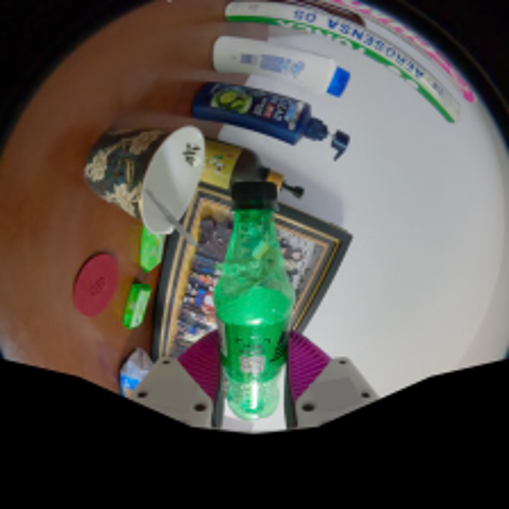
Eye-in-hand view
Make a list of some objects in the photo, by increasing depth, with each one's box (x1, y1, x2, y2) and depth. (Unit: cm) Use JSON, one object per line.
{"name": "floral paper cup", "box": [84, 127, 205, 234], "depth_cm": 10.9}
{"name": "red round coaster", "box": [73, 254, 118, 316], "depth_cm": 18.7}
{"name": "dark blue pump bottle", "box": [193, 82, 350, 159], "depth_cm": 22.4}
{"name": "yellow label pump bottle", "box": [200, 139, 304, 198], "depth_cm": 25.4}
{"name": "green small packet", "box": [141, 225, 166, 273], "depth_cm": 28.3}
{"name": "green small packet", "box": [123, 284, 152, 329], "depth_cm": 28.7}
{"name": "blue white packet", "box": [120, 348, 152, 398], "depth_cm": 31.4}
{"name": "framed picture", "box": [152, 182, 352, 359], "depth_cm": 40.8}

